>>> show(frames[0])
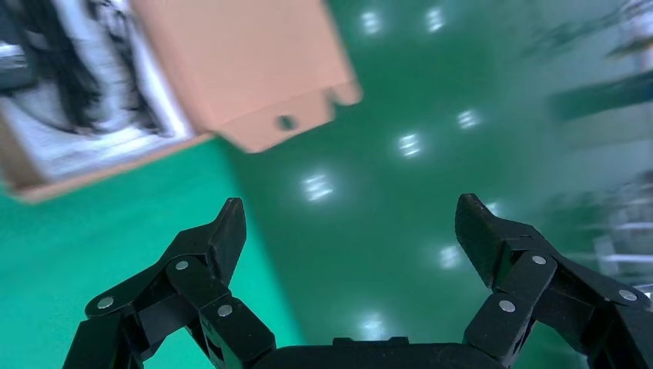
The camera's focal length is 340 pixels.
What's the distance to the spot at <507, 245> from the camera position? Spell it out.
Eleven centimetres
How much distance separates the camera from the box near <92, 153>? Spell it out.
Thirty-four centimetres
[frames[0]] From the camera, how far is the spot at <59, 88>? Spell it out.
Thirty-three centimetres
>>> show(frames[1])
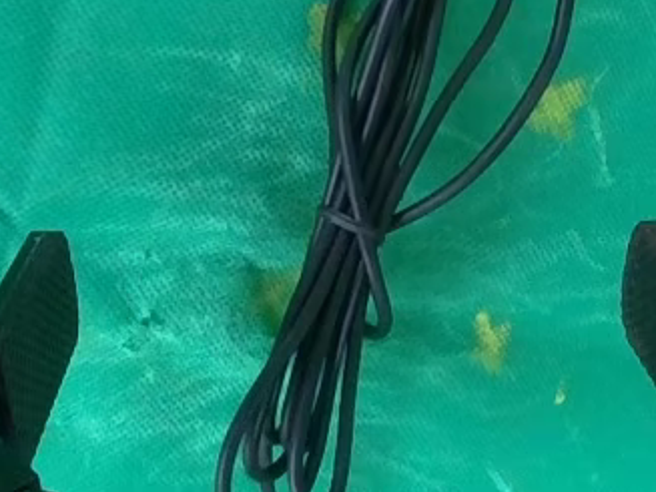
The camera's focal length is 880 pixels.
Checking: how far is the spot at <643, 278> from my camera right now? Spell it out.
Fifteen centimetres
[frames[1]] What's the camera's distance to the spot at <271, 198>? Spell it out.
Nineteen centimetres
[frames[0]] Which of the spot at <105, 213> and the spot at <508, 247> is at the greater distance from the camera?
The spot at <105, 213>
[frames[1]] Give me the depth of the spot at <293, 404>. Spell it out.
Eighteen centimetres
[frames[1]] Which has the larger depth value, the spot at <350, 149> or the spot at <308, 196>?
The spot at <308, 196>
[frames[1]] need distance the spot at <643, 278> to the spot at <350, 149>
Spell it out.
Six centimetres
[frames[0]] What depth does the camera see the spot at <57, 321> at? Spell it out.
Thirty-one centimetres
